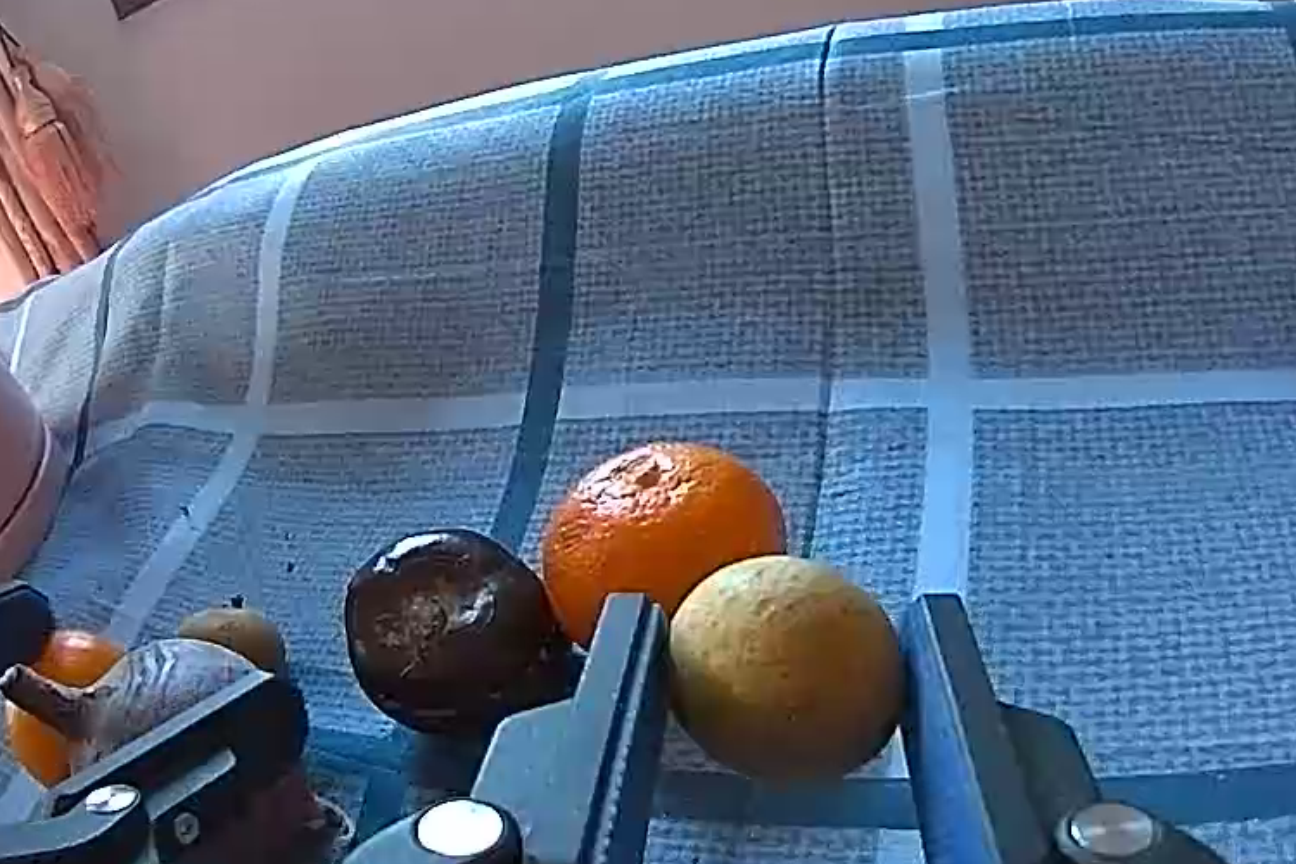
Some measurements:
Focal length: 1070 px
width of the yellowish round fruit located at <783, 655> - 1.0 inches
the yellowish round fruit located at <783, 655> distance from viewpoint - 4.2 inches
